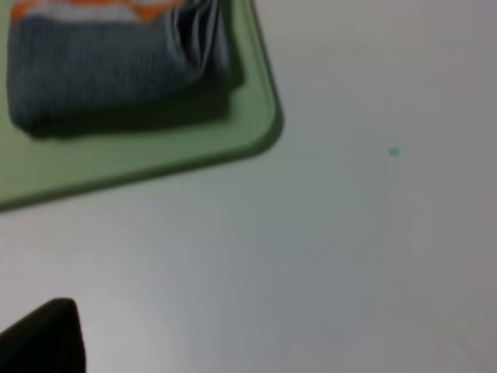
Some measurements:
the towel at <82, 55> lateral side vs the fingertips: Left
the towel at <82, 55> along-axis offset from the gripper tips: 0.265 meters
